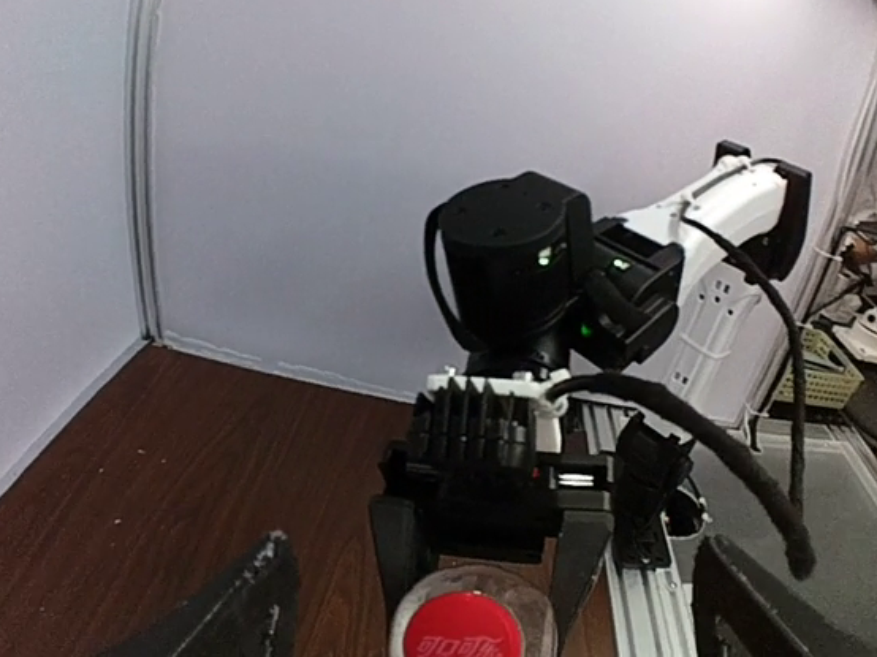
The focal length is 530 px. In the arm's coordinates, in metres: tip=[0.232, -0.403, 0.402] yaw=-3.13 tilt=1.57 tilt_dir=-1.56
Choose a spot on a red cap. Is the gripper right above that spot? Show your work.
Red cap: pixel (461, 624)
Spot straight below the gripper: (475, 642)
Gap right in the picture ≈ -0.003 m
Gap up in the picture ≈ 0.006 m
Picture right, in the arm's axes = (cos(yaw), sin(yaw)) = (cos(-3.13), sin(-3.13)) = (-1.000, -0.012)
Picture up, in the arm's axes = (-sin(yaw), cos(yaw)) = (0.012, -1.000)
Move = gap right · picture right + gap up · picture up = -0.003 · (-1.000, -0.012) + 0.006 · (0.012, -1.000) = (0.003, -0.006) m
New position = tip + move = (0.232, -0.403) + (0.003, -0.006) = (0.235, -0.409) m
Length of the move = √(0.003² + (-0.006)²) = 0.007 m
Lined up (within 0.02 m)? 0.007 < 0.02, so yes
